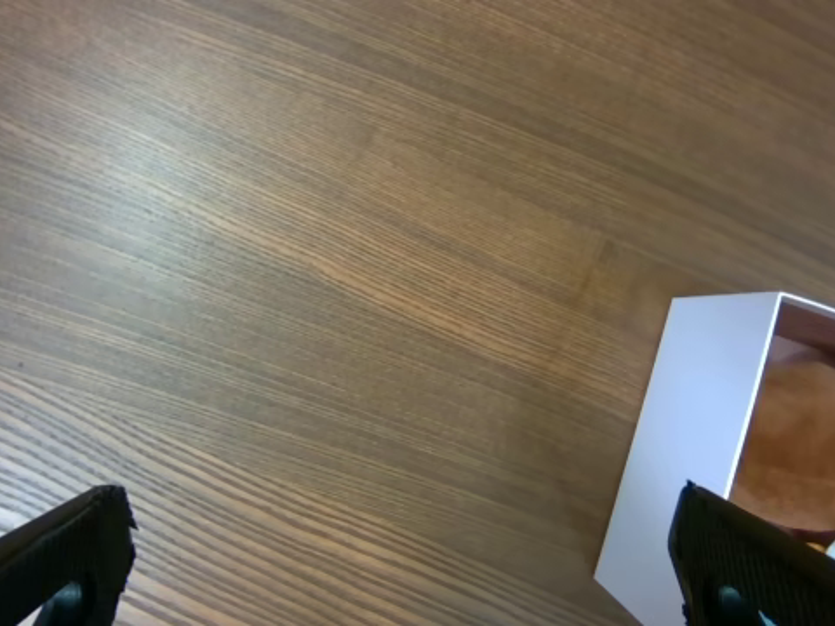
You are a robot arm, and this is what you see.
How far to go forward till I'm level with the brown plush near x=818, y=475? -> approximately 15.7 cm
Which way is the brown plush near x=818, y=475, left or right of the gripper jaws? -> right
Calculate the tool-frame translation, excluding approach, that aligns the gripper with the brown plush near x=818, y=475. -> 21.9 cm to the right and 13.4 cm down
